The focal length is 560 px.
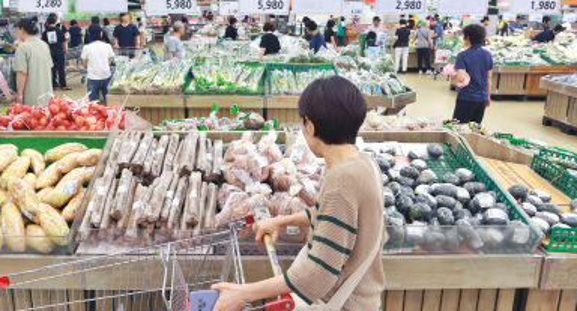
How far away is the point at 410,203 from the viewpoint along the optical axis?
2.92 metres

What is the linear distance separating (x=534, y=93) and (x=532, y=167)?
9.54m

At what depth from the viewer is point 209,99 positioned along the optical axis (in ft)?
21.5

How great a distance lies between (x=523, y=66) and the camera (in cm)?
1217

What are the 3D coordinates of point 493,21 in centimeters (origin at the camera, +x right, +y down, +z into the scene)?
(787, -517, 2298)

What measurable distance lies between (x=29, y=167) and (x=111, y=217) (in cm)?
83

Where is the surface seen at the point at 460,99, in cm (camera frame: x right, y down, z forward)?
(189, -61, 650)

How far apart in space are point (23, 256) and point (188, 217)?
31.4 inches

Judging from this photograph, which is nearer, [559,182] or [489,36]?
[559,182]

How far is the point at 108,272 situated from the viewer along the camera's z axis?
244cm

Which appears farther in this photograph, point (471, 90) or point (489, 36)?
point (489, 36)

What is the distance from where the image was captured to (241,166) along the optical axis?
311cm

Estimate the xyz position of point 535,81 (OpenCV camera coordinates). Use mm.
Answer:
(5110, -1520, 12401)

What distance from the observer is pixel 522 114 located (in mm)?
10816

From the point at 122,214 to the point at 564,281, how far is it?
2.09 meters

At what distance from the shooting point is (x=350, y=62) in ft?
27.8

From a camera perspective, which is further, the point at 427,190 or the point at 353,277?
the point at 427,190

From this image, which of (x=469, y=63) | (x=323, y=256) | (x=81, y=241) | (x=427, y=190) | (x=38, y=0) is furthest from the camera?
(x=38, y=0)

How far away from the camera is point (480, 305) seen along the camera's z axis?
2828mm

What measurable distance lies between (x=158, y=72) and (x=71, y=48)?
8.42 meters

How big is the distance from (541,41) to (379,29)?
495cm

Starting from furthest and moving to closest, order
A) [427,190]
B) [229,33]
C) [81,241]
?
1. [229,33]
2. [427,190]
3. [81,241]

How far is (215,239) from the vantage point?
2.33 meters
